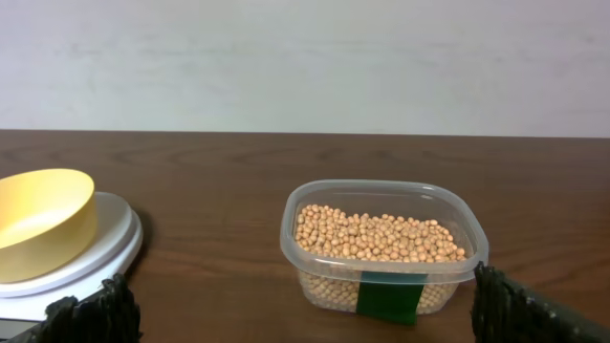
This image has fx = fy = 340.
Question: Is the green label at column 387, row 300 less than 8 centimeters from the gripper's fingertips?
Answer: no

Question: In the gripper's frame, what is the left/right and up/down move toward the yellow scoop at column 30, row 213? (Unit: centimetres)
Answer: left 25.6 centimeters / down 8.6 centimeters

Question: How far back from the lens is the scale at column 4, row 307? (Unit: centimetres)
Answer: 27.0 centimeters

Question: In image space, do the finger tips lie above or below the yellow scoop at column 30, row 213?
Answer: below

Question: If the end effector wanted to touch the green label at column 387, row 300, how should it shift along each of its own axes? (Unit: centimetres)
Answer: right 7.0 centimeters / down 11.8 centimeters / forward 13.2 centimeters

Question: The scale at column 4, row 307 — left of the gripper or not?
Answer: yes

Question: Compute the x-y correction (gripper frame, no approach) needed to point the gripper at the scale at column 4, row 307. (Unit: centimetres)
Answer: left 23.5 centimeters / down 12.9 centimeters

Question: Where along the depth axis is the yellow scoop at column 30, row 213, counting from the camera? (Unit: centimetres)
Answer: 32.3 centimeters

